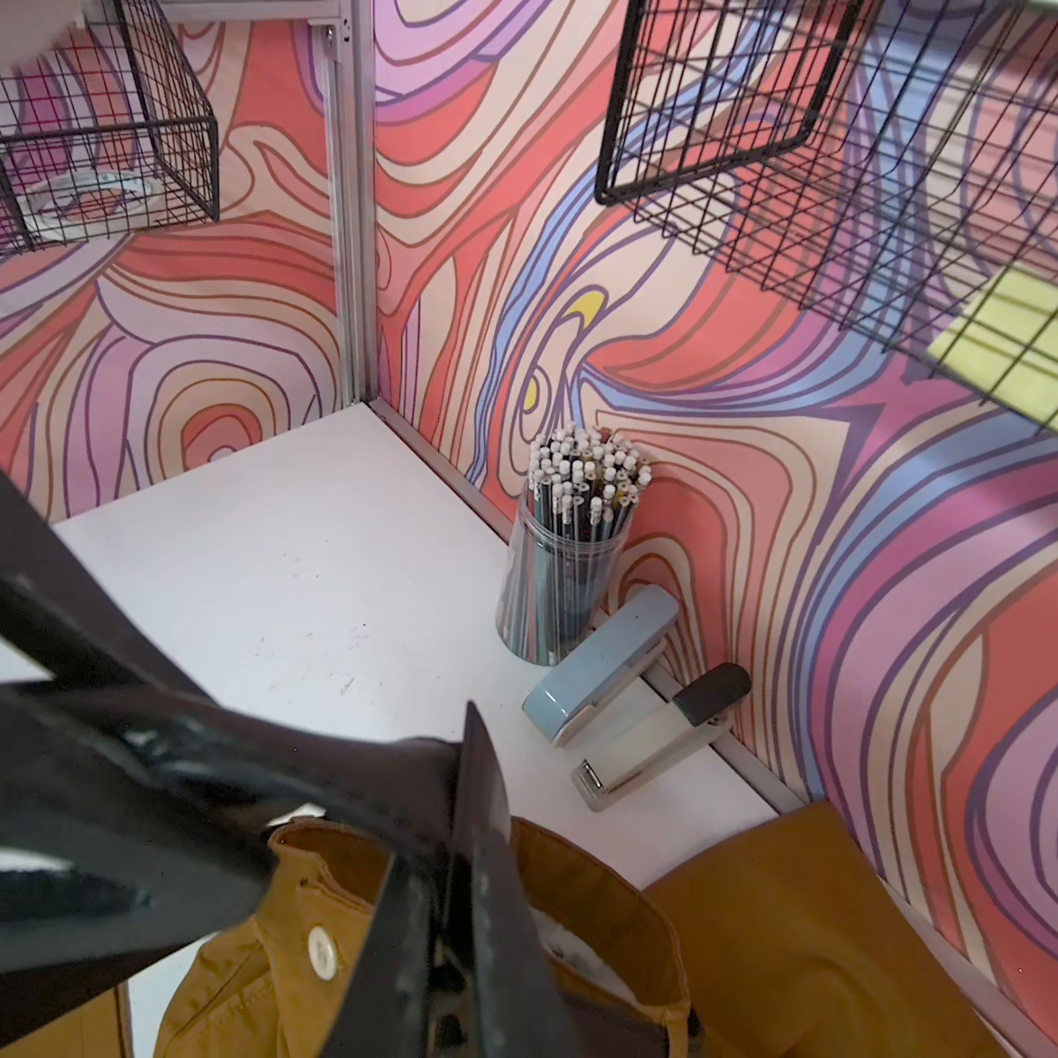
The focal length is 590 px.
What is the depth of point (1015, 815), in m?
0.366
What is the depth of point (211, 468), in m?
0.645
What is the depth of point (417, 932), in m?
0.072
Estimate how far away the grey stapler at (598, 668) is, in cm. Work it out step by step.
Actual size ≈ 15.1 cm
Endpoints: (537, 726), (673, 599)
Apparent size = √((673 - 537)² + (726 - 599)²) = 186 px
Depth = focal length · actual size / apparent size = 590 · 15.1 / 186 = 47.9 cm
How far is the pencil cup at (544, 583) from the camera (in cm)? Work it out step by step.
Actual size ≈ 7.9 cm
Endpoints: (505, 576), (603, 595)
Apparent size = √((603 - 505)² + (595 - 576)²) = 100 px
Depth = focal length · actual size / apparent size = 590 · 7.9 / 100 = 46.6 cm
